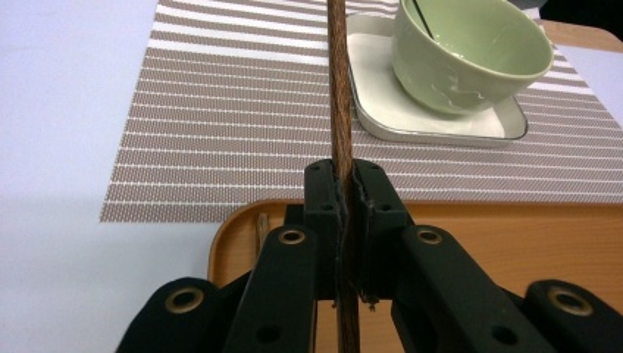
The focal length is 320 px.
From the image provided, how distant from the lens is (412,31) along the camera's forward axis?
0.221 metres

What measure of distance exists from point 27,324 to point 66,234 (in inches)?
1.66

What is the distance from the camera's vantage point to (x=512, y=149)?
268mm

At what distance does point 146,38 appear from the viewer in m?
0.253

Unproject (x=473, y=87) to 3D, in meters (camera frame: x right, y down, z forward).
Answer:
(0.112, -0.061, 0.217)

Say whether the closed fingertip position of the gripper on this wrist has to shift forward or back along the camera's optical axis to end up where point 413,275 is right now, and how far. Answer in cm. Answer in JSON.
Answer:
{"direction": "back", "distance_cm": 4.5}

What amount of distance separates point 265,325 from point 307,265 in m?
0.017

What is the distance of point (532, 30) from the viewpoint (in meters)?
0.253

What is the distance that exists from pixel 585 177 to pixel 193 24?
36.1 centimetres

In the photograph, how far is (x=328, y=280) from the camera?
0.266 feet

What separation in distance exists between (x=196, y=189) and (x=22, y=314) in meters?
0.095

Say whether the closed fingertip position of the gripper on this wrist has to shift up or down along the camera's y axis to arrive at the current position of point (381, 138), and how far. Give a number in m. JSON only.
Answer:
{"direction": "up", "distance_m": 0.035}

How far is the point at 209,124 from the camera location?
0.220 metres

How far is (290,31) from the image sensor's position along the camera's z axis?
0.982 ft

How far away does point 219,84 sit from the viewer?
0.242m

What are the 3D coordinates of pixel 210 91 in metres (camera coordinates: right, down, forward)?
(-0.074, -0.063, 0.236)

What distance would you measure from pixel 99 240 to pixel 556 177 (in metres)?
0.330

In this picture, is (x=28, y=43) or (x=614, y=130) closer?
(x=28, y=43)

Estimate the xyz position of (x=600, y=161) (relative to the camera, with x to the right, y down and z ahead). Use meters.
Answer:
(0.261, -0.014, 0.284)

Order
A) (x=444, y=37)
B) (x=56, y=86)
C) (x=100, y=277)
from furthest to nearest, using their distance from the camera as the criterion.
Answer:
(x=444, y=37)
(x=56, y=86)
(x=100, y=277)

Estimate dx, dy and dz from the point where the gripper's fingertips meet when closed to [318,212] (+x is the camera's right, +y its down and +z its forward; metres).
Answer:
(-0.009, 0.002, -0.033)

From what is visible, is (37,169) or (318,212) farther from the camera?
(37,169)

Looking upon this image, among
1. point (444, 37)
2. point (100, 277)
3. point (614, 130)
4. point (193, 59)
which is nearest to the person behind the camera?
point (100, 277)

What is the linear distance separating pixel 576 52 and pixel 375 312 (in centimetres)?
43.5

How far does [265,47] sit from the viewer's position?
277mm

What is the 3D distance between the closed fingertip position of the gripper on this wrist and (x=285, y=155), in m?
0.111
